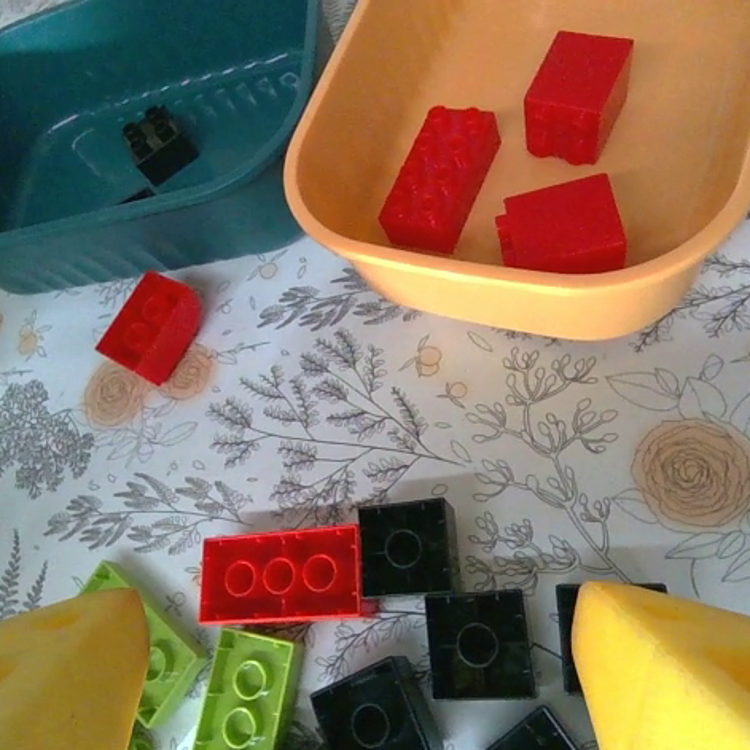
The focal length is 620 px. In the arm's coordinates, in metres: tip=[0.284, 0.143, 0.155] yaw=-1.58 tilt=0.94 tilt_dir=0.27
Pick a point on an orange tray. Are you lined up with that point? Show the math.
Orange tray: at (524, 295)
Spot straight below the gripper: (491, 651)
Offset right in the picture ≈ 0.028 m
Offset up in the picture ≈ 0.103 m
Picture right, in the arm's axes = (cos(yaw), sin(yaw)) = (cos(-1.58), sin(-1.58)) = (-0.009, -1.000)
Picture up, in the arm's axes = (-sin(yaw), cos(yaw)) = (1.000, -0.009)
Move = offset right · picture right + offset up · picture up = 0.028 · (-0.009, -1.000) + 0.103 · (1.000, -0.009) = (0.103, -0.029) m
Goal = tip + move = (0.284, 0.143) + (0.103, -0.029) = (0.387, 0.114) m
Distance to move = √(0.103² + (-0.029)²) = 0.107 m
Lined up (within 0.02 m)? 0.107 ≥ 0.02, so no
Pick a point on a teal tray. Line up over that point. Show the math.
Teal tray: at (78, 239)
Spot straight below the gripper: (491, 651)
Offset right in the picture ≈ -0.166 m
Offset up in the picture ≈ 0.179 m
Picture right, in the arm's axes = (cos(yaw), sin(yaw)) = (cos(-1.58), sin(-1.58)) = (-0.009, -1.000)
Picture up, in the arm's axes = (-sin(yaw), cos(yaw)) = (1.000, -0.009)
Move = offset right · picture right + offset up · picture up = -0.166 · (-0.009, -1.000) + 0.179 · (1.000, -0.009) = (0.180, 0.164) m
Goal = tip + move = (0.284, 0.143) + (0.180, 0.164) = (0.464, 0.307) m
Distance to move = √(0.180² + 0.164²) = 0.244 m
Lined up already (within 0.02 m)? 0.244 ≥ 0.02, so no
